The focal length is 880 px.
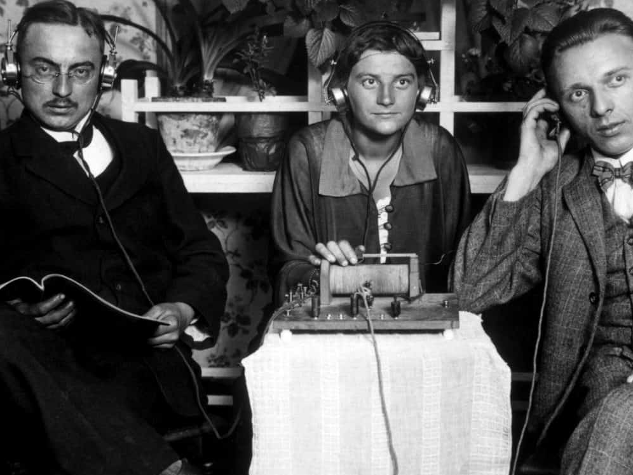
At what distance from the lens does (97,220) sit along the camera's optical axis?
8.66 ft

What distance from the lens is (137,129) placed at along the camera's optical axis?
2.85 metres

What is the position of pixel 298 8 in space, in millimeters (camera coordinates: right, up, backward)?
(-62, 780, -3003)

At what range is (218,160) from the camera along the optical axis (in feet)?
10.7

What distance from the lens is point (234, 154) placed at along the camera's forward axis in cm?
366

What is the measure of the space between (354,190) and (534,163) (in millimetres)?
595

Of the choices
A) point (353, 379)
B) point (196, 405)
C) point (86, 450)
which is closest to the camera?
point (353, 379)

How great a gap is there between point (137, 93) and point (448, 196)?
4.22 ft

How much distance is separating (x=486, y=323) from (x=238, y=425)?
40.0 inches

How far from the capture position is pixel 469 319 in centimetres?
204

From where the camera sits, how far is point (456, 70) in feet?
11.6

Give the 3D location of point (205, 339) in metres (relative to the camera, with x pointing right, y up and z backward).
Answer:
(-0.34, -0.31, -2.69)

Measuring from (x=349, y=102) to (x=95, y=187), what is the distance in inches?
32.1

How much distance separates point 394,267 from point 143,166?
41.9 inches

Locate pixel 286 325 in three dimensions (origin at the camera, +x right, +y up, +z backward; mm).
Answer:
(-63, -187, -1879)

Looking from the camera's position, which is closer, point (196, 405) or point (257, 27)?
point (196, 405)

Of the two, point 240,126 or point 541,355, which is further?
point 240,126

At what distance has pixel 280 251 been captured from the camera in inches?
107

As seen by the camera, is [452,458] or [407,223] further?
[407,223]

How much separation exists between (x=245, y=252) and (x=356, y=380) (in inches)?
84.1

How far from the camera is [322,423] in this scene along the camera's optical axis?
180 centimetres

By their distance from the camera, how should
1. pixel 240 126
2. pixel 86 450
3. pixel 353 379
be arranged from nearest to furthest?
pixel 353 379, pixel 86 450, pixel 240 126

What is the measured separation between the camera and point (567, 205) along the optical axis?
2.37 meters
